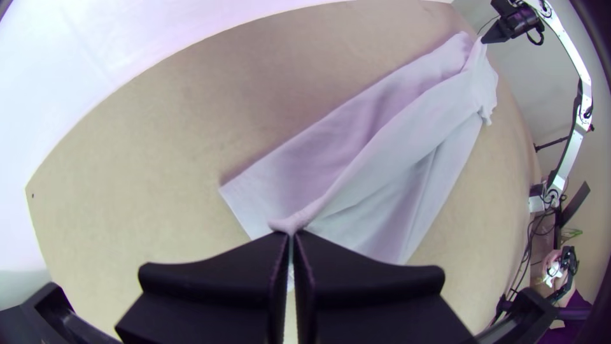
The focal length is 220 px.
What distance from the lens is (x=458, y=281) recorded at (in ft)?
0.793

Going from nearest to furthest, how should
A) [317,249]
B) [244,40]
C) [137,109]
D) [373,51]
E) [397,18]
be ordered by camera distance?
1. [317,249]
2. [137,109]
3. [244,40]
4. [373,51]
5. [397,18]

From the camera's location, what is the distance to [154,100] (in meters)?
0.196

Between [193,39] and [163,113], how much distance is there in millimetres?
109

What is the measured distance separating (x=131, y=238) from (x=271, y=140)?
176 mm

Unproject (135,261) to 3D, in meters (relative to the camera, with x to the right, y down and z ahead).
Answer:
(-0.155, 0.087, 0.166)

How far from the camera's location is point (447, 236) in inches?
9.72

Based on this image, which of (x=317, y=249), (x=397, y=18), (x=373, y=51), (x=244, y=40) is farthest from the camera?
(x=397, y=18)

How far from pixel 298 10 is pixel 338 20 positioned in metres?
0.063

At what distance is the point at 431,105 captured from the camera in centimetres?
24.0

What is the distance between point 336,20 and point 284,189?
0.267m

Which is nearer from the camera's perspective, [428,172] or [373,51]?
[428,172]

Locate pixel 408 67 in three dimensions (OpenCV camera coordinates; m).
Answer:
(0.176, -0.162, 0.267)

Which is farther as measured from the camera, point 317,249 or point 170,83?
point 170,83

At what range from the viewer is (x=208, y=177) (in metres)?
0.197

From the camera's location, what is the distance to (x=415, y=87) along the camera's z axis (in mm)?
258

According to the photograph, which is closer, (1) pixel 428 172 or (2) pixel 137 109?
(2) pixel 137 109

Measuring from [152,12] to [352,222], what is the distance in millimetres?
305

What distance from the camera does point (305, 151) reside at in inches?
8.62

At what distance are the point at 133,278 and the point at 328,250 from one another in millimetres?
212

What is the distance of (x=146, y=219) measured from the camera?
177mm

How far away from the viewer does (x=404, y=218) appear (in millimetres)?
219

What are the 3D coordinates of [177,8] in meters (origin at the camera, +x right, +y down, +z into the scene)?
(-0.125, -0.183, 0.165)
